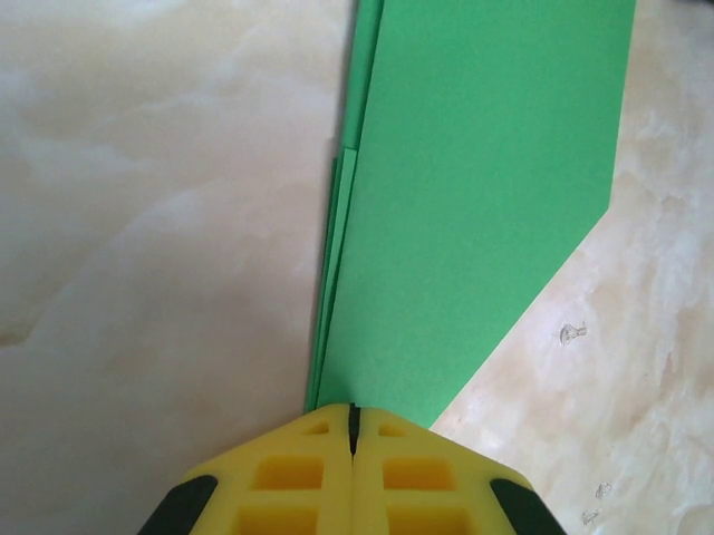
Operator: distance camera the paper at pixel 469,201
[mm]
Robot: About 104 mm.
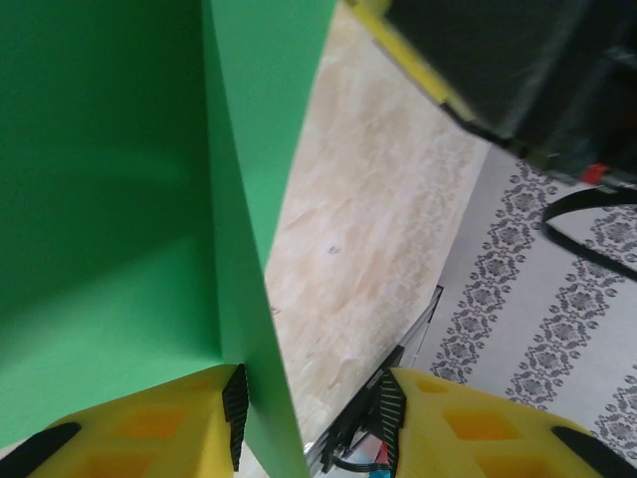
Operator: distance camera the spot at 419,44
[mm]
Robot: About 76 mm.
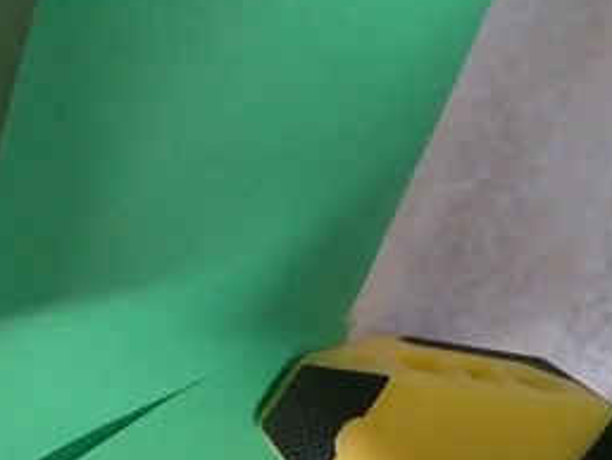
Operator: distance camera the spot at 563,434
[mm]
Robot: About 175 mm.
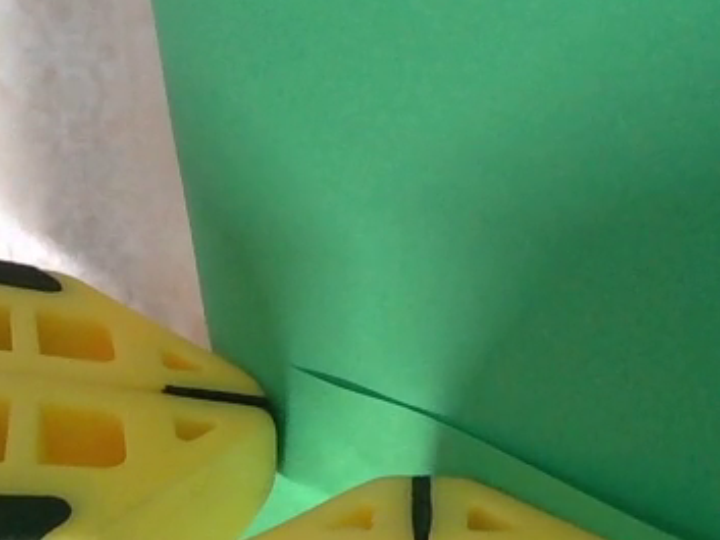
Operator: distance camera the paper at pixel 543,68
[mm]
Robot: About 73 mm.
